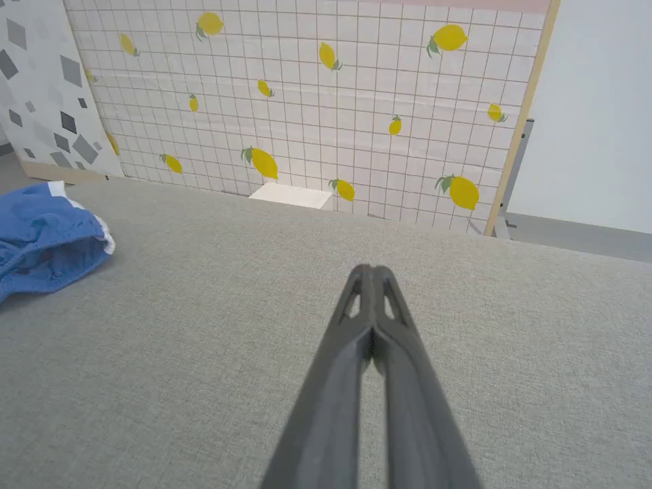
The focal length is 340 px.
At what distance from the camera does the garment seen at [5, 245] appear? About 0.337 meters
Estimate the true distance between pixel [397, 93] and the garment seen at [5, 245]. About 0.751 meters
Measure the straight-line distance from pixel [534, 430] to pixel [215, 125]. About 1.038 meters
